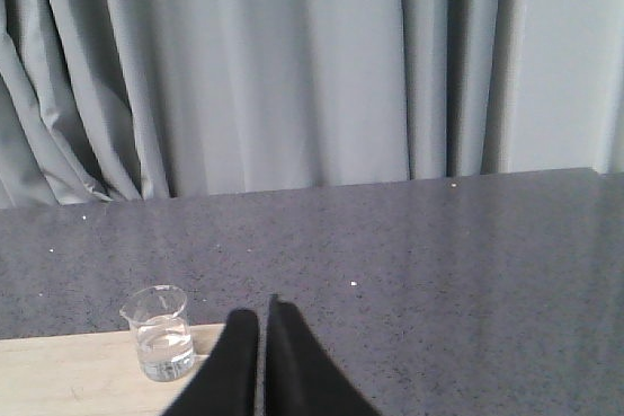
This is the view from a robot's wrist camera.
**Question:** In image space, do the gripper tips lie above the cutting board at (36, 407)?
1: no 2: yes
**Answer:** 2

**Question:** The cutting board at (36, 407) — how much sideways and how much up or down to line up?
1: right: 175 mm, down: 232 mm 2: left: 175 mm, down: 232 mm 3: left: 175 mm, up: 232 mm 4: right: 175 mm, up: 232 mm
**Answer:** 2

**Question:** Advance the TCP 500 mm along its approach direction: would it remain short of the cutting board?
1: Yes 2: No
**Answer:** 2

